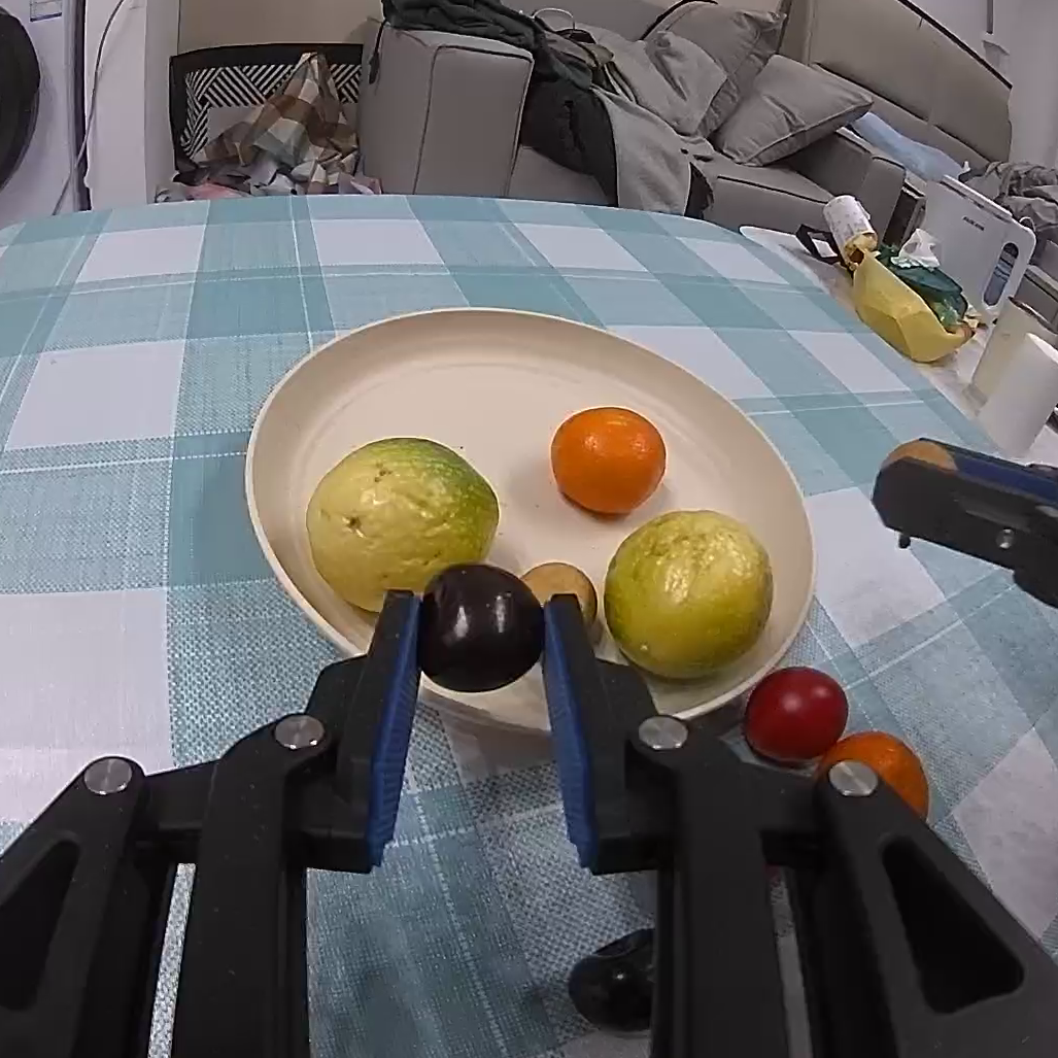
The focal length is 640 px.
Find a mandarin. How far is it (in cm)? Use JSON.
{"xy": [608, 461], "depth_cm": 21.0}
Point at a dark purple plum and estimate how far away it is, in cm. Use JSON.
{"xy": [479, 650], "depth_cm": 11.4}
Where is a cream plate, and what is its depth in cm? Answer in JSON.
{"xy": [397, 336], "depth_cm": 26.2}
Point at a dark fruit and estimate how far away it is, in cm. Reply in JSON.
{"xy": [611, 975], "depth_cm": 9.6}
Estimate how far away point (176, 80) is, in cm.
130.9
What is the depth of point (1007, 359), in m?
0.544
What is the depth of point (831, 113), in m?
1.339
